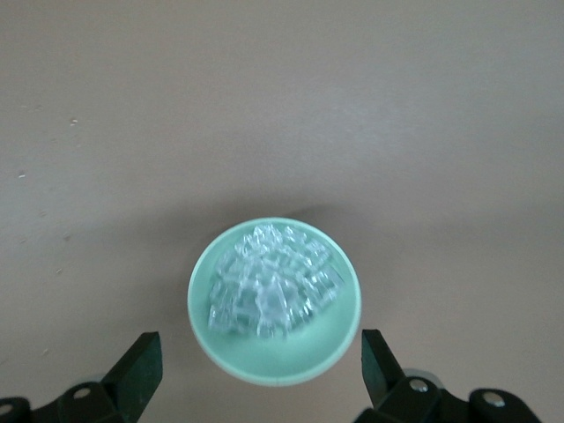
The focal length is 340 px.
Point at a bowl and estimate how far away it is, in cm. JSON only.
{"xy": [291, 360], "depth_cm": 29.0}
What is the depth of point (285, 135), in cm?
30.1
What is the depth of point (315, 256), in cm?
28.4
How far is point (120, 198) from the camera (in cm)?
31.1
